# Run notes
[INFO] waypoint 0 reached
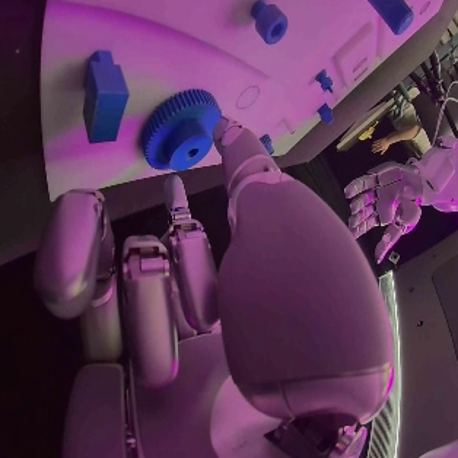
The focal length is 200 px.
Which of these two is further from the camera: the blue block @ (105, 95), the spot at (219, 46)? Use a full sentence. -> Comparing the spot at (219, 46) and the blue block @ (105, 95), the more distant object is the spot at (219, 46).
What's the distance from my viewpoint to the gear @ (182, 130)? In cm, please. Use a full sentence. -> From the viewpoint of this photo, the gear @ (182, 130) is 11 centimeters away.
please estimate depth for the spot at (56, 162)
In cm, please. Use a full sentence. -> In camera coordinates, the spot at (56, 162) has a depth of 8 centimeters.
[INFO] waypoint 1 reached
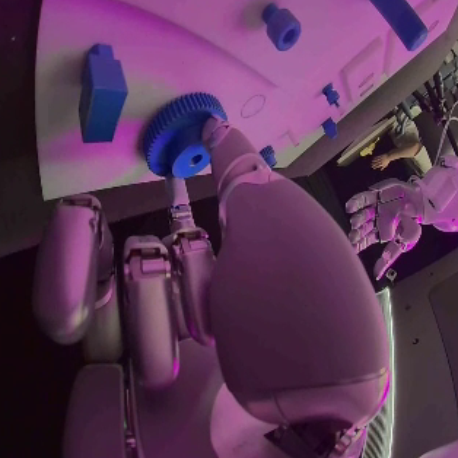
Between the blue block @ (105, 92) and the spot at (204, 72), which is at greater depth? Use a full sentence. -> Measured from the camera, the farther of the blue block @ (105, 92) and the spot at (204, 72) is the spot at (204, 72).
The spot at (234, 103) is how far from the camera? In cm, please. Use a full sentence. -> By my estimate, the spot at (234, 103) is 13 centimeters from the camera.
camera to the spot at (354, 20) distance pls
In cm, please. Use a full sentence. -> The depth of the spot at (354, 20) is 9 centimeters.
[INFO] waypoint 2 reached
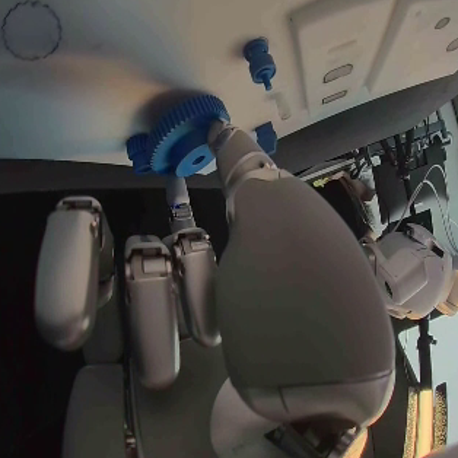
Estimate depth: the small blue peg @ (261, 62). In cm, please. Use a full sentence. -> The picture puts the small blue peg @ (261, 62) at a depth of 8 centimeters.
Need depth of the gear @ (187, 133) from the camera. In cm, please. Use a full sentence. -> The distance from the camera to the gear @ (187, 133) comes out to 12 centimeters.
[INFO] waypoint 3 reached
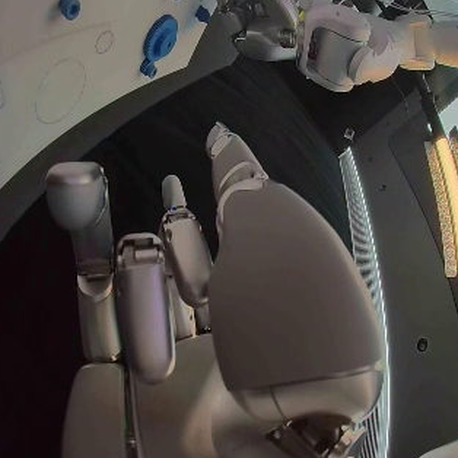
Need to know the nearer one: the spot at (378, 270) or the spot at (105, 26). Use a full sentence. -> Between the spot at (378, 270) and the spot at (105, 26), the one that comes first in depth is the spot at (105, 26).
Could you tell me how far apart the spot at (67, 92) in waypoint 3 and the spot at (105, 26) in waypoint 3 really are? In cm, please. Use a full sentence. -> In the real scene, the spot at (67, 92) in waypoint 3 and the spot at (105, 26) in waypoint 3 are separated by 7 centimeters, point to point.
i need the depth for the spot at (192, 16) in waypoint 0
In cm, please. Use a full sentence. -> Relative to the camera, the spot at (192, 16) in waypoint 0 sits at a depth of 6 centimeters.
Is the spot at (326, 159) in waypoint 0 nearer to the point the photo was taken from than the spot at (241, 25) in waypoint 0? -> No.
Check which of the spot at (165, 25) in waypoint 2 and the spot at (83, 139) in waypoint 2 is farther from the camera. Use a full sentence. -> From the camera's viewpoint, the farther of the spot at (165, 25) in waypoint 2 and the spot at (83, 139) in waypoint 2 is the spot at (83, 139) in waypoint 2.
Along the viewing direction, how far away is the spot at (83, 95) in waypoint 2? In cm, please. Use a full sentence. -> The spot at (83, 95) in waypoint 2 lies at roughly 7 centimeters from the camera.
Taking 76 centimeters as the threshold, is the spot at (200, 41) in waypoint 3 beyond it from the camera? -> No.
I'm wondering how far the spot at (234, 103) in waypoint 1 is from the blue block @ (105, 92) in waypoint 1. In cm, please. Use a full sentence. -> The blue block @ (105, 92) in waypoint 1 and the spot at (234, 103) in waypoint 1 are 10 centimeters apart.
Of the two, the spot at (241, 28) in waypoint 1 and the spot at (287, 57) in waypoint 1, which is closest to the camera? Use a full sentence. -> The spot at (241, 28) in waypoint 1 and the spot at (287, 57) in waypoint 1 differ in depth, and the closer of them is the spot at (241, 28) in waypoint 1.
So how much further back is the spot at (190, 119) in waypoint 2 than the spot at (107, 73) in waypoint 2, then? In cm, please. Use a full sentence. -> The depth of the spot at (190, 119) in waypoint 2 minus the depth of the spot at (107, 73) in waypoint 2 comes out to 4 centimeters.
